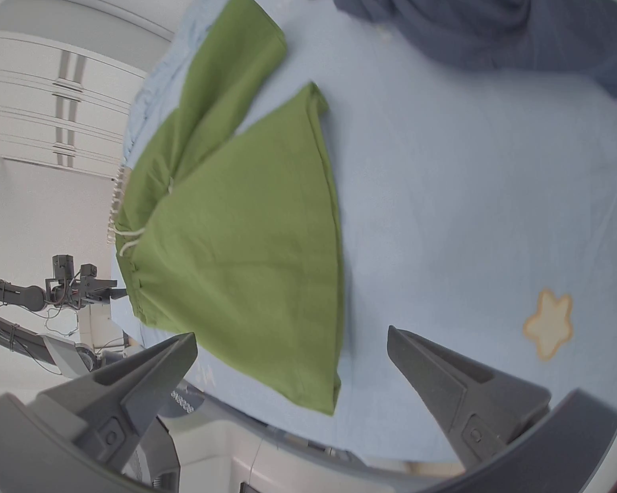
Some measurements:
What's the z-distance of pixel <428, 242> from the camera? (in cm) 11.2 cm.
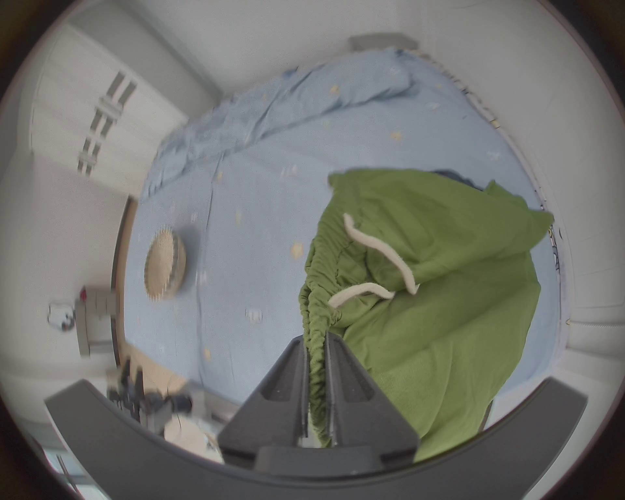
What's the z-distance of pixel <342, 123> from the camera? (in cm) 44.9 cm.
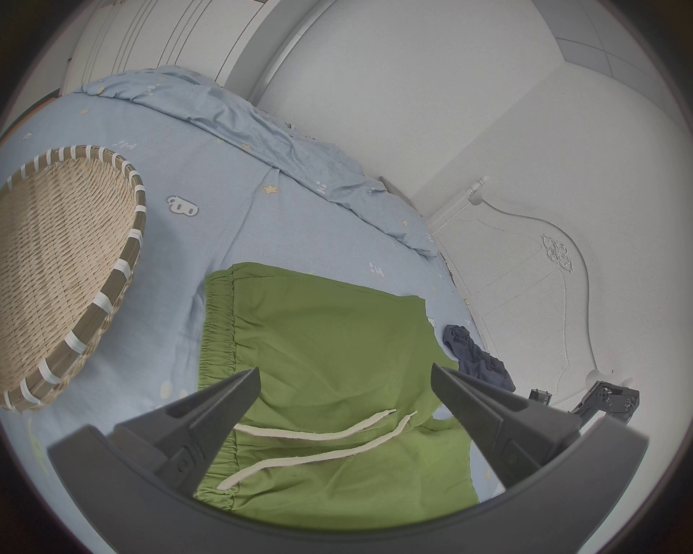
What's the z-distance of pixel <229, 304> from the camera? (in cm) 16.4 cm.
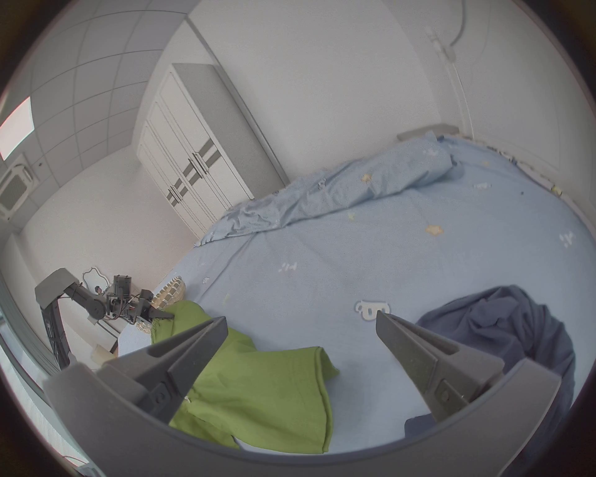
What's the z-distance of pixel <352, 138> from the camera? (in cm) 118.1 cm.
